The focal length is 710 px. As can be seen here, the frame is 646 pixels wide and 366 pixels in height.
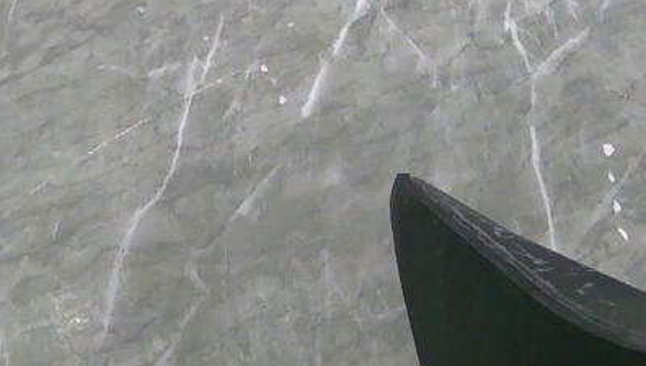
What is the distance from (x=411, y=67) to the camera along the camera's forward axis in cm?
26.6

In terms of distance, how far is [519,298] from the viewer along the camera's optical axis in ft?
0.306

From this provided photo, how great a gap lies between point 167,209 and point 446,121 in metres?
0.103

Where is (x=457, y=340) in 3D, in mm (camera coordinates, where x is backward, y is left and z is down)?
(-116, -20, 24)

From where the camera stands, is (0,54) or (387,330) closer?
(387,330)

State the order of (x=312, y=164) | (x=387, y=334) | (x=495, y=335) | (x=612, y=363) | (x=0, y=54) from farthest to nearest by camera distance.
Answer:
(x=0, y=54) → (x=312, y=164) → (x=387, y=334) → (x=495, y=335) → (x=612, y=363)

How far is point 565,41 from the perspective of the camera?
0.887 feet

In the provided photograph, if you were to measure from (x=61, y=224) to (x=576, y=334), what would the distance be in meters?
0.198

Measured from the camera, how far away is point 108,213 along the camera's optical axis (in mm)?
241

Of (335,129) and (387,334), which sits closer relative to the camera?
(387,334)

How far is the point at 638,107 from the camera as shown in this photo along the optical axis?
0.847 feet

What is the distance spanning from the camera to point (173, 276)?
23.2 centimetres

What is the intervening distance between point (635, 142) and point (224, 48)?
0.485 feet

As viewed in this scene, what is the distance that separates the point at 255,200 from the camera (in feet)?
0.799

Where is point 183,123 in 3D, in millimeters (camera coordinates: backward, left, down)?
(-256, 52, -22)

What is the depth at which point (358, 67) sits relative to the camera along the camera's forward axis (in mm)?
266

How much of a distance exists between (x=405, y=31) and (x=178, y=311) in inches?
5.27

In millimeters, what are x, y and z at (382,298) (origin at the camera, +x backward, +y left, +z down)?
(-229, -18, 35)

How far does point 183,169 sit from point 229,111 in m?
0.028

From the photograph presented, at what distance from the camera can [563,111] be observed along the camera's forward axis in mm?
257

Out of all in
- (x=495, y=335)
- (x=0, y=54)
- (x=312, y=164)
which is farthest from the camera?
(x=0, y=54)

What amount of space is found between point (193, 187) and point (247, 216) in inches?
0.88

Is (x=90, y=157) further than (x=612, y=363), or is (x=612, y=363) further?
(x=90, y=157)
